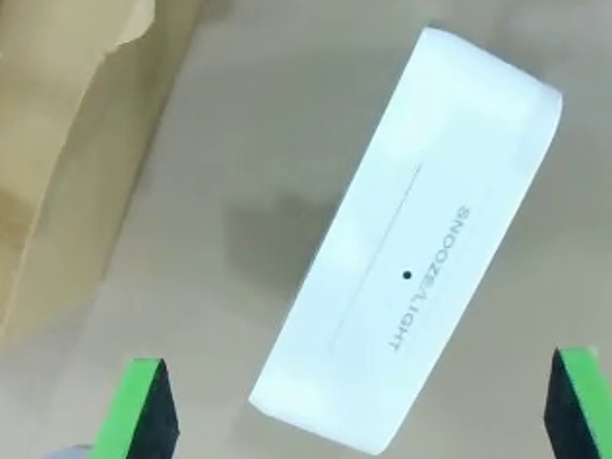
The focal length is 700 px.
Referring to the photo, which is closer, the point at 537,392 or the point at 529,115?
the point at 529,115

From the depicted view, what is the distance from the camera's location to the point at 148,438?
4.94 inches

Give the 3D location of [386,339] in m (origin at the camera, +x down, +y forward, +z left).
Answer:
(0.033, 0.210, -0.024)

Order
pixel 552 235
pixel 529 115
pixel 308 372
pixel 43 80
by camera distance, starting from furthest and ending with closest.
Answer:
1. pixel 43 80
2. pixel 552 235
3. pixel 308 372
4. pixel 529 115

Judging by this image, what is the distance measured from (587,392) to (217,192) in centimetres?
19.4

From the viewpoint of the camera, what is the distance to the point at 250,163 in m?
0.280

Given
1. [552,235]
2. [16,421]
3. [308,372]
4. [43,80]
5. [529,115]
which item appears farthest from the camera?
[16,421]

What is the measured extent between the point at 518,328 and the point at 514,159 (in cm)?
10.7

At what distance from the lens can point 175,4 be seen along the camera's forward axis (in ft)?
0.777

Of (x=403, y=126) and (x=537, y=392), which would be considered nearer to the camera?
(x=403, y=126)

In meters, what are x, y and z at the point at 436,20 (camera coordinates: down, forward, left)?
(-0.079, 0.256, -0.049)

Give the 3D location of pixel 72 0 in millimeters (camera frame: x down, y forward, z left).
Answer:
(-95, 278, 100)

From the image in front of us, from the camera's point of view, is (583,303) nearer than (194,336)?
Yes

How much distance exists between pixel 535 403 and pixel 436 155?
0.143 metres

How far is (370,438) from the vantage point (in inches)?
8.68

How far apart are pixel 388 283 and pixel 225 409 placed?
5.28 inches

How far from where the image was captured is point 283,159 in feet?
0.911

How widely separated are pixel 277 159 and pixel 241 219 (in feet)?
0.096

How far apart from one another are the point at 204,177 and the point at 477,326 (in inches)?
4.96

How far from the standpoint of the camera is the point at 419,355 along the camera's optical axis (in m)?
0.210

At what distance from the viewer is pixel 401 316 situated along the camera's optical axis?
208 mm

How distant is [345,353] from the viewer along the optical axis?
21.3cm

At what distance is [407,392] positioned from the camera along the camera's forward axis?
21.4 centimetres
